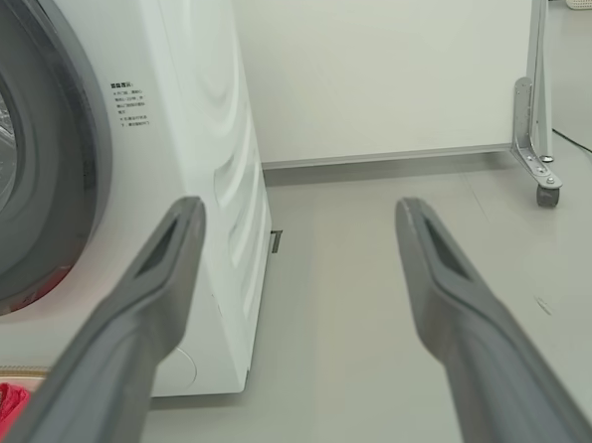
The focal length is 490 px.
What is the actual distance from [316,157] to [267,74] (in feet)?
0.713

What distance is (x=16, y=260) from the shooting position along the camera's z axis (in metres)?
0.504

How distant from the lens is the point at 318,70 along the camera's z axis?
997 millimetres

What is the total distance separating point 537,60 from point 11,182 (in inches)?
36.14

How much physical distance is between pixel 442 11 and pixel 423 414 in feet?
2.340

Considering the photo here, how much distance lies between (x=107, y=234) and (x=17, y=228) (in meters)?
0.090

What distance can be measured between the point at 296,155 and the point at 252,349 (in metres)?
0.516

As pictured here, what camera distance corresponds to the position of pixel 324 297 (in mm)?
851

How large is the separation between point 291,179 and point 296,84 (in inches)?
11.99

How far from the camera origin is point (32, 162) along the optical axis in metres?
0.467

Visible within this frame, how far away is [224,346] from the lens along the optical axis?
0.620m

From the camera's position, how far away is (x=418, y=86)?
1006 mm

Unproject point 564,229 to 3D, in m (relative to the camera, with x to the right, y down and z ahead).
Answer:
(0.501, 0.015, 0.920)

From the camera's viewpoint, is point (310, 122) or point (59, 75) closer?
point (59, 75)

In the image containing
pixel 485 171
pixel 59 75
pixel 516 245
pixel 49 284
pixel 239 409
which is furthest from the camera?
pixel 485 171

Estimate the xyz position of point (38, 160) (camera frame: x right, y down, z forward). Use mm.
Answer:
(-251, -60, 463)

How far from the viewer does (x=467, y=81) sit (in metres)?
0.993

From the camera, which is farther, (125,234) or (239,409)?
(239,409)

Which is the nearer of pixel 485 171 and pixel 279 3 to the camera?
pixel 279 3

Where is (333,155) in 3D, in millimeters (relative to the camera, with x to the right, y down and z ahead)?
(84, -151, 1102)

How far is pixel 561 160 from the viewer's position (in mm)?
1152

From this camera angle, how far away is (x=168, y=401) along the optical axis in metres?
0.703

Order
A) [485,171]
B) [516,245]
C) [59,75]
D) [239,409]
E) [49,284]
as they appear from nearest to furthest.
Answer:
[59,75] < [49,284] < [239,409] < [516,245] < [485,171]
